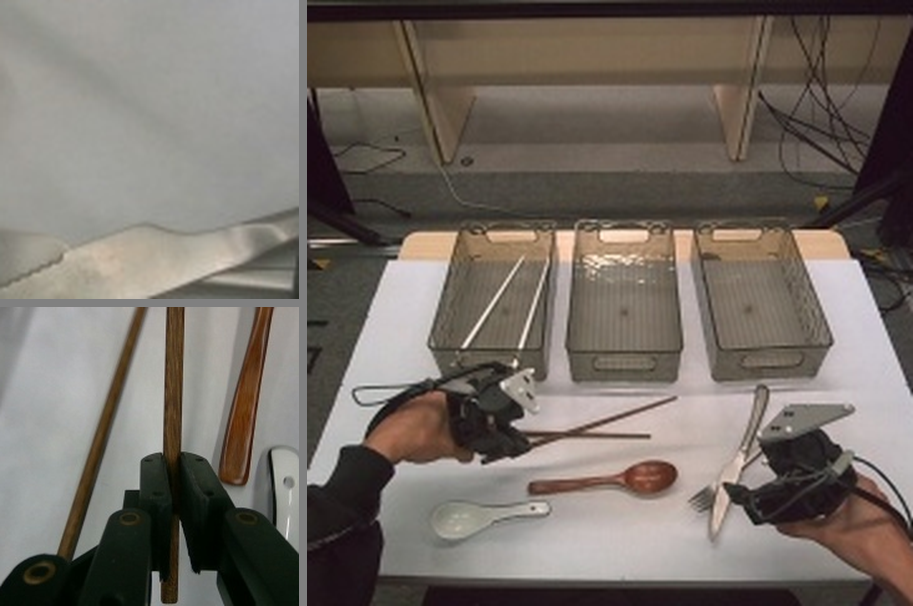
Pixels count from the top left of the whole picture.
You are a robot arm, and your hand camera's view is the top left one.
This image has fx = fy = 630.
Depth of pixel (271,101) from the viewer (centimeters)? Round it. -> about 21 cm
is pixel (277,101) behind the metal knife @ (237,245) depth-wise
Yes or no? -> yes
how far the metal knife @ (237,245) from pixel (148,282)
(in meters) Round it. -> about 0.03 m
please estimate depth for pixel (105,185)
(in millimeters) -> about 190 mm
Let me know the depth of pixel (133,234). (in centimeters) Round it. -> about 18 cm
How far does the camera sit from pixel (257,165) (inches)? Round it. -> about 8 in
